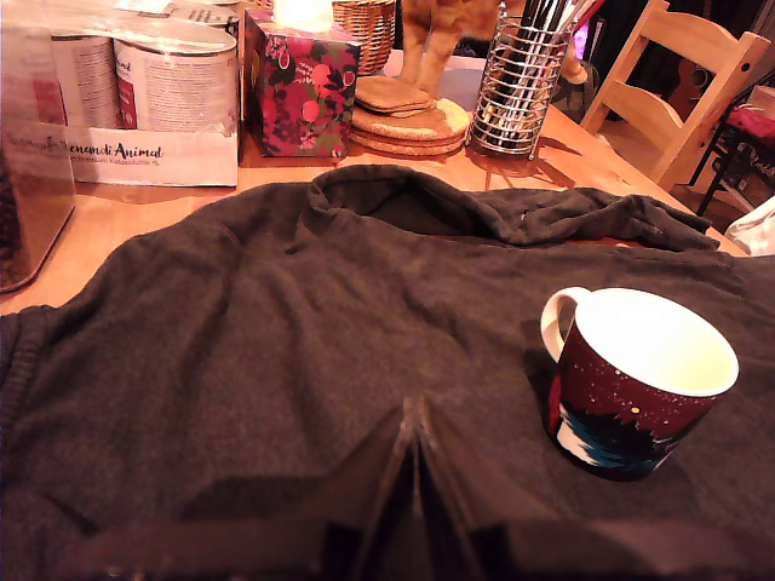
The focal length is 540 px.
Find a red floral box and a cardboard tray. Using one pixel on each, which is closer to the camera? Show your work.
Red floral box: at (303, 93), depth ≈ 54.1 cm
Cardboard tray: at (145, 160), depth ≈ 47.8 cm
Depths: 47.8 < 54.1
Answer: cardboard tray
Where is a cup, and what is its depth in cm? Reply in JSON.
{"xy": [636, 378], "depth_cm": 25.9}
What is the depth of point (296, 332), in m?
0.35
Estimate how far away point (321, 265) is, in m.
0.41
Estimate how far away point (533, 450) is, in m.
0.31
